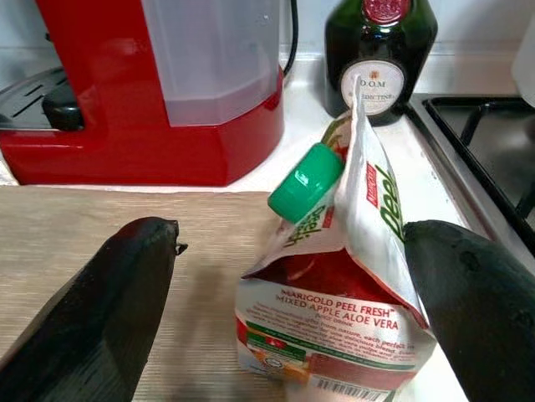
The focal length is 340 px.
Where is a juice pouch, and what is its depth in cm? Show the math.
Pixel: (329, 317)
Edge pixels: (245, 274), (402, 234)
Span in pixels = sqrt((402 - 245)^2 + (274 - 234)^2) = 162 px
Physical span ≈ 5.1 cm
Depth = focal length * physical span / span in pixels = 340 * 5.1 / 162 = 10.7 cm
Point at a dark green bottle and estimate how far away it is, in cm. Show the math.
Pixel: (378, 39)
Edge pixels: (326, 62), (423, 62)
Span in pixels = 423 - 326 = 97 px
Physical span ≈ 8.8 cm
Depth = focal length * physical span / span in pixels = 340 * 8.8 / 97 = 30.8 cm
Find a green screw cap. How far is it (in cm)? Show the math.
Pixel: (320, 167)
Edge pixels: (279, 216), (334, 152)
Span in pixels = sqrt((334 - 279)^2 + (216 - 152)^2) = 84 px
Physical span ≈ 2.9 cm
Depth = focal length * physical span / span in pixels = 340 * 2.9 / 84 = 11.7 cm
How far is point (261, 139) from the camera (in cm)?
29.0
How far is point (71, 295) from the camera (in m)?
0.063
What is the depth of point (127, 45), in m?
0.197
